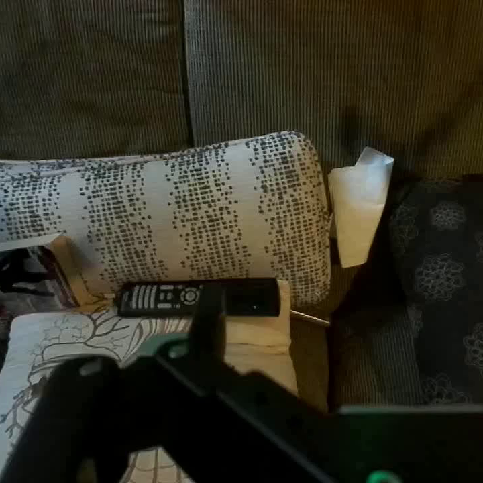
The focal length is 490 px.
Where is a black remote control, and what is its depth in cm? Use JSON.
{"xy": [146, 299], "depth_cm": 69.5}
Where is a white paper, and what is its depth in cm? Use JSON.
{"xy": [358, 182], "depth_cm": 78.4}
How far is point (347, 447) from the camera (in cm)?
7.6
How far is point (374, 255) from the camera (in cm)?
87.0
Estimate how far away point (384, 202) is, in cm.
78.5
